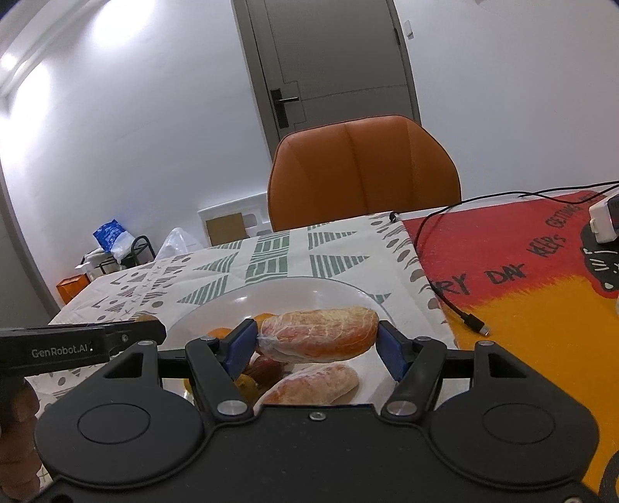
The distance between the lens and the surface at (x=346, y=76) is 1.38m.
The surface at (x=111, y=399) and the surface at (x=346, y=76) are 1.70m apart.
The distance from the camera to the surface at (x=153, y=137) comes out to 1.50m.
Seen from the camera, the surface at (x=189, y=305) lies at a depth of 0.34m.
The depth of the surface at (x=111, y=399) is 0.05m.
